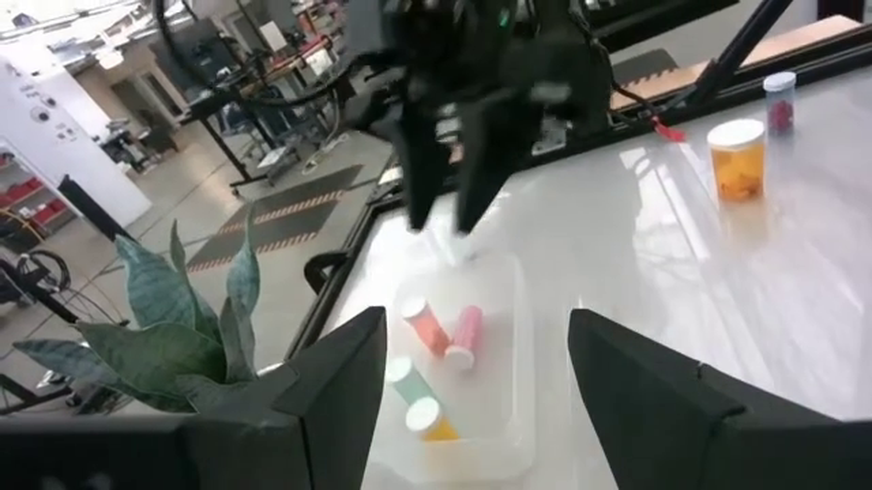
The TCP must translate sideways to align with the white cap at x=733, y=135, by 25.9cm right.
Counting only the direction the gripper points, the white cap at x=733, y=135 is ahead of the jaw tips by 31.9cm.
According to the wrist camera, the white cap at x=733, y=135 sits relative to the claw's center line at 1.7cm up.
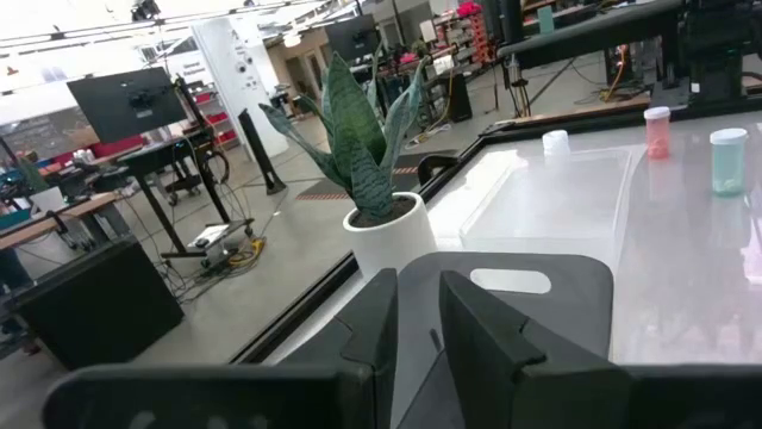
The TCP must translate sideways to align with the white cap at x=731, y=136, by 27.5cm right.
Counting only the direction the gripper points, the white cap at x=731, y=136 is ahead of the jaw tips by 22.3cm.
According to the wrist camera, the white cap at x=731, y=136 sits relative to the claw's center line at 1.1cm up.
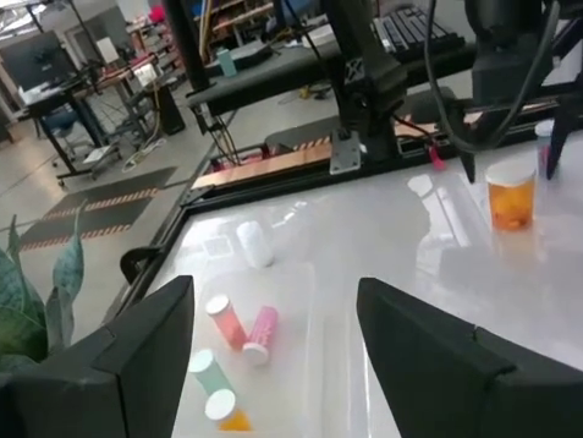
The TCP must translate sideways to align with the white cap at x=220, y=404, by 2.7cm left.
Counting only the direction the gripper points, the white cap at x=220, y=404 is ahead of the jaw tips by 14.7cm.
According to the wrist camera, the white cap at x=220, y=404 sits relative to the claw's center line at 18.4cm down.
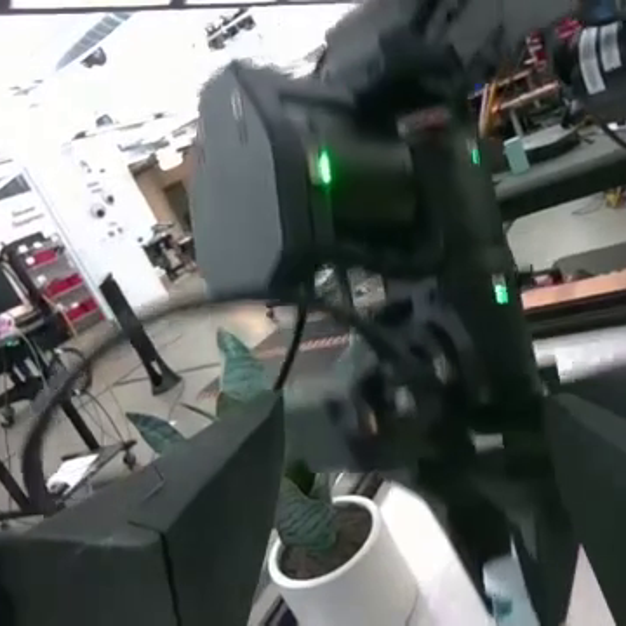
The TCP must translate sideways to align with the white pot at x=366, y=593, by 1.3cm left.
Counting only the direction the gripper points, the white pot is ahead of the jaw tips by 20.3cm.
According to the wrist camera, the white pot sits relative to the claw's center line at 25.6cm down.
